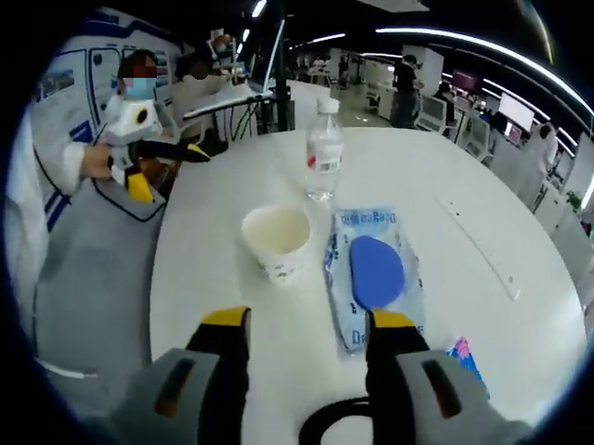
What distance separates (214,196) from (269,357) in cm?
31.0

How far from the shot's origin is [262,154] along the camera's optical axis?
0.48 m

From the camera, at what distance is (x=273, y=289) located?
9.11 inches

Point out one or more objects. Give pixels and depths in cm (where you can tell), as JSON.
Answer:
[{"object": "round white table", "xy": [520, 232]}, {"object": "wipes pack", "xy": [376, 274], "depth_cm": 23.3}, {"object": "bottle", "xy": [324, 151], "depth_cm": 27.4}, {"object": "small blue packet", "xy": [467, 360]}, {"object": "black cable coil", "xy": [327, 425]}, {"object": "paper cup", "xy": [277, 240], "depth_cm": 22.8}]

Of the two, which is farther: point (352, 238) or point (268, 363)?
point (352, 238)

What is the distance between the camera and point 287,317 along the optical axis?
0.677 feet

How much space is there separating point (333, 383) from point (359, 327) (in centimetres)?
7.0

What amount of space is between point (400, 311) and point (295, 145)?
1.597 ft

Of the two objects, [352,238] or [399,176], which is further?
[399,176]

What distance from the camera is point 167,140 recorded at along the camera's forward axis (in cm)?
24.8

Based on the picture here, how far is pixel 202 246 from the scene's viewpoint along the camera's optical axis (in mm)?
273

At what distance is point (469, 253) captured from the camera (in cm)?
26.3

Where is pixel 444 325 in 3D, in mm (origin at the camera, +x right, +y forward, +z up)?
(185, 184, -135)

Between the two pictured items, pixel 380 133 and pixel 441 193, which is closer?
pixel 441 193

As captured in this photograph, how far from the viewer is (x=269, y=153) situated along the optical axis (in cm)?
48.5

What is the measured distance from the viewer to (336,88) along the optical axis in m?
4.33

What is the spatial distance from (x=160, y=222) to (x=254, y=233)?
0.821 feet

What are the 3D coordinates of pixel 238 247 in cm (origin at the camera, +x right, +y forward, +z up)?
(-9.8, 27.6, -3.3)
